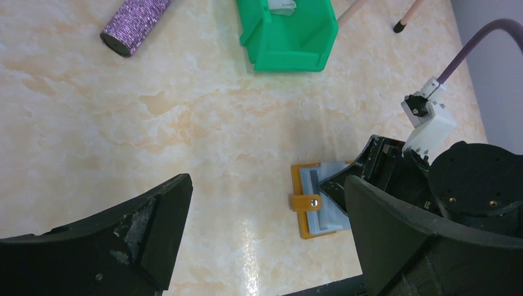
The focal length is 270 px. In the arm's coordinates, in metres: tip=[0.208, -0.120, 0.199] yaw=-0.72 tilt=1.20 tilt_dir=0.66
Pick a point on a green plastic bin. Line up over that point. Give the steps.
Green plastic bin: at (287, 42)
Going straight down, the gripper lands at: (193, 205)
Gap right in the image ≈ 0.129 m
Gap up in the image ≈ 0.262 m
Image right, in the arm's axes = (cos(yaw), sin(yaw)) = (cos(-0.72), sin(-0.72)) = (0.752, -0.659)
Image up, in the arm's axes = (-sin(yaw), cos(yaw)) = (0.659, 0.752)
Move = gap right · image right + gap up · image up = 0.129 · (0.752, -0.659) + 0.262 · (0.659, 0.752) = (0.270, 0.112) m
New position = tip + move = (0.208, -0.120) + (0.270, 0.112) = (0.478, -0.008) m
Distance to move = √(0.270² + 0.112²) = 0.292 m
Lined up already (within 0.02 m)? 0.292 ≥ 0.02, so no
